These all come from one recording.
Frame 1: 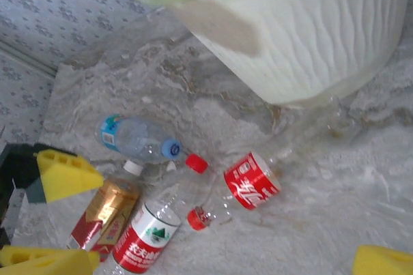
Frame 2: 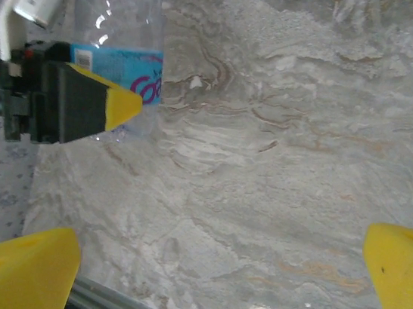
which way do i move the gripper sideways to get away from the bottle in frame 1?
right
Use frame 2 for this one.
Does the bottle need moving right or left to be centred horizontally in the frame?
right
